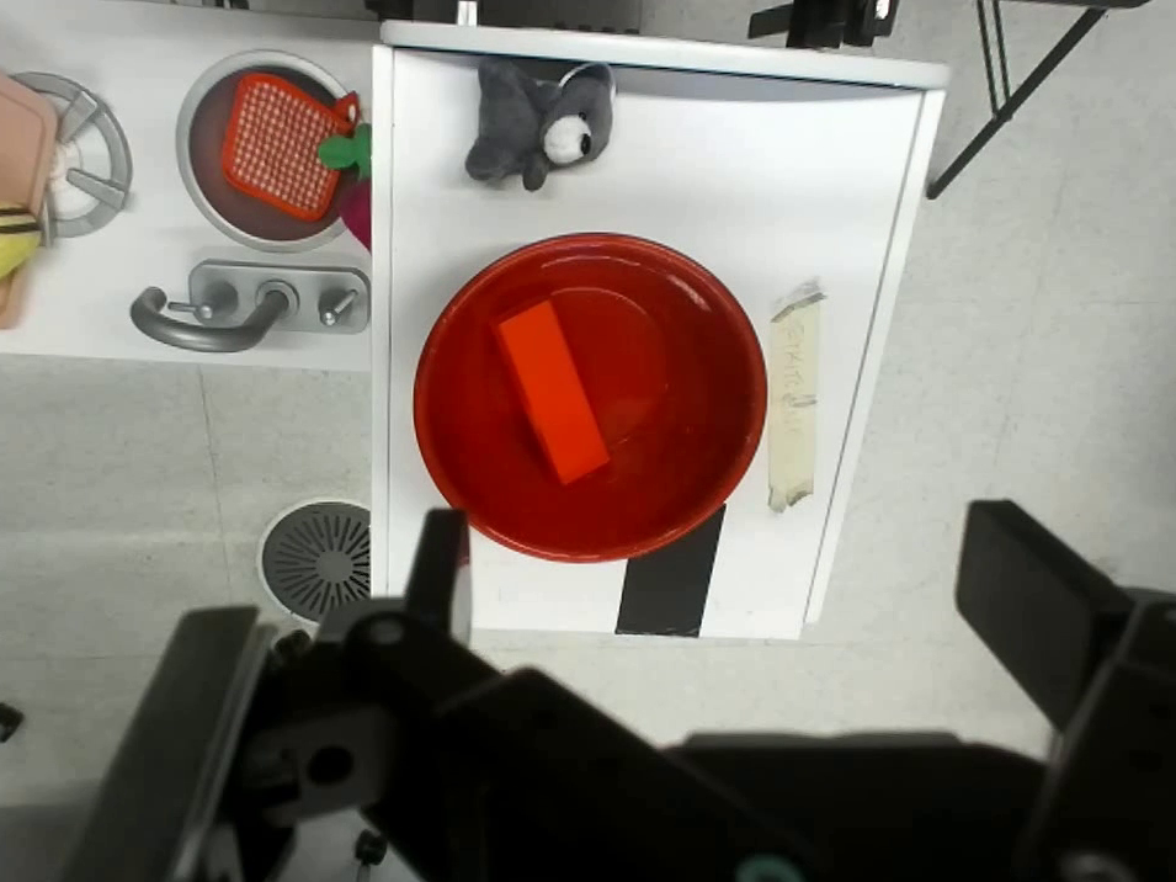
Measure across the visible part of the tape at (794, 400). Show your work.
Actual span ~ 11.9 cm
Opposite edges: (785, 509), (798, 288)
Apparent span = sqrt((798 - 785)**2 + (509 - 288)**2) = 221 px
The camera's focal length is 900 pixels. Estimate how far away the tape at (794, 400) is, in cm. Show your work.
Distance from the camera = focal length * actual span / apparent span = 900 * 11.9 / 221 = 48.5 cm
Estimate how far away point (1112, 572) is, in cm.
154.6
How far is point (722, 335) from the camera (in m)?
0.399
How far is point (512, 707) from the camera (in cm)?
9.3
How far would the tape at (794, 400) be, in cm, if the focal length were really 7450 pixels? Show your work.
Distance from the camera = focal length * actual span / apparent span = 7450 * 11.9 / 221 = 401.2 cm
